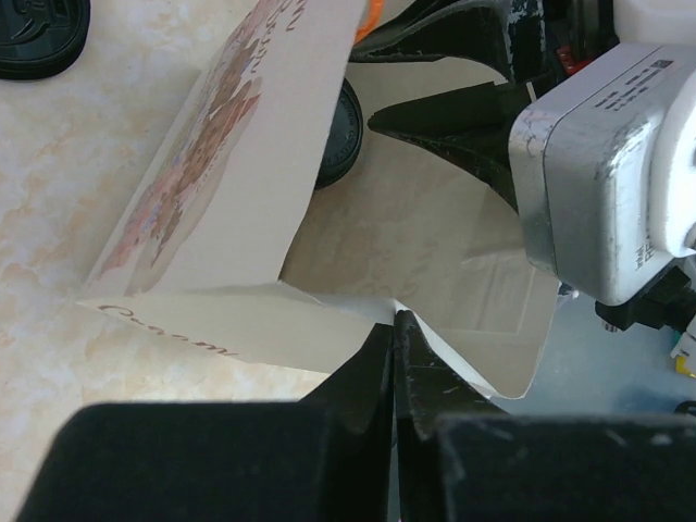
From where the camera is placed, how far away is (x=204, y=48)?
403mm

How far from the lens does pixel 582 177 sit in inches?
3.00

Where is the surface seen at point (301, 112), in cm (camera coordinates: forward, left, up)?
(12.8, 1.2, 4.0)

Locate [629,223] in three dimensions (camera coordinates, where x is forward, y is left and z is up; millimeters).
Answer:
(79, -50, 7)

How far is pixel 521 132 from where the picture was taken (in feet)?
0.284

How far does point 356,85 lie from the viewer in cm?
35.5

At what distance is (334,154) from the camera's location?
327 millimetres

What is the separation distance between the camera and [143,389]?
35.8 centimetres

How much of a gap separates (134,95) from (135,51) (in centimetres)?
3.5

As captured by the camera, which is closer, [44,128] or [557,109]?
[557,109]

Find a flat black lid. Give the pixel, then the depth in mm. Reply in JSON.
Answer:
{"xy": [9, 37], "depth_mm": 310}

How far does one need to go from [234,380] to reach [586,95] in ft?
1.168

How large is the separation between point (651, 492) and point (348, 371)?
70mm

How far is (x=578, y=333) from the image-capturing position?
23.09 inches

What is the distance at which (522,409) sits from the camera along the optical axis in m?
0.529

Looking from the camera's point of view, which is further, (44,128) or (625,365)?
(625,365)

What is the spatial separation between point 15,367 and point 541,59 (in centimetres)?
35.7
